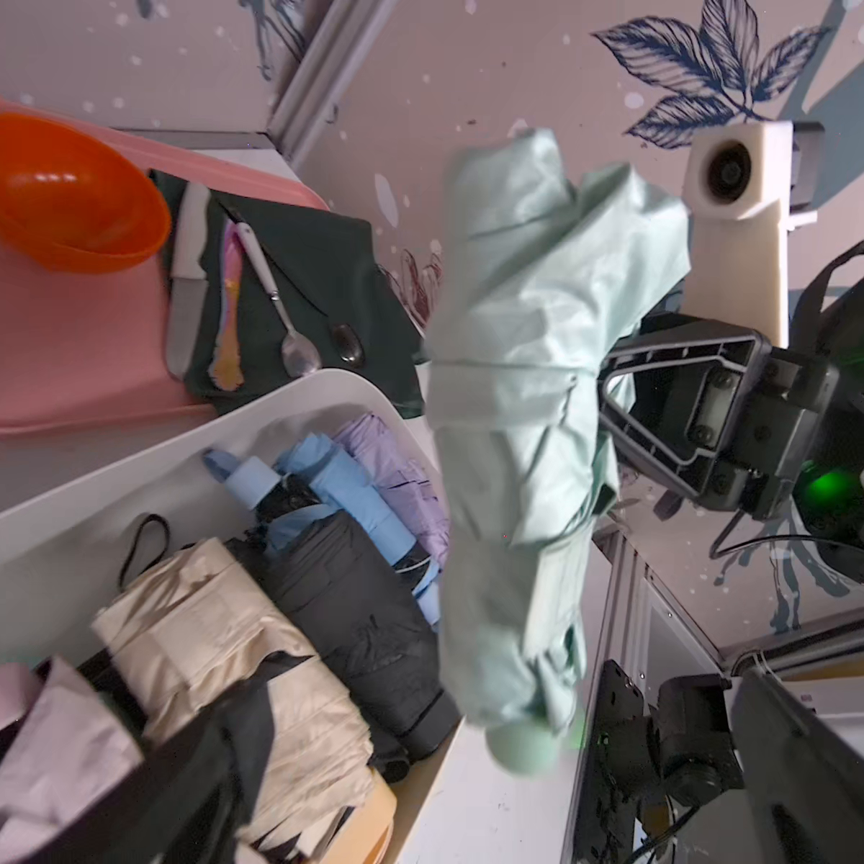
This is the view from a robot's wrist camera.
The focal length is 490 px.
The approach depth from the fingertips to the tray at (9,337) is about 24.2 cm.
Laterally, the tray lies away from the gripper tips by 32.1 cm to the left.
